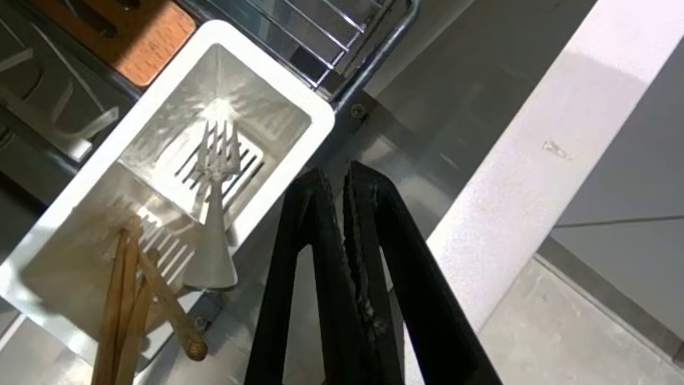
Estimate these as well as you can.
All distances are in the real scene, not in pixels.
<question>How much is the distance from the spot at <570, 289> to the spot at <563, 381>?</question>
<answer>131 mm</answer>
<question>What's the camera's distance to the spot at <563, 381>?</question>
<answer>941 mm</answer>
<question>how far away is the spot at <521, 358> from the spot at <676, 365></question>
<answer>238 mm</answer>
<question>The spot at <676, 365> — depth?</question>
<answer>974 mm</answer>
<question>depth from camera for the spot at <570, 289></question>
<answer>950 mm</answer>
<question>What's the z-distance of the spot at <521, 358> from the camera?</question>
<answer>931 mm</answer>
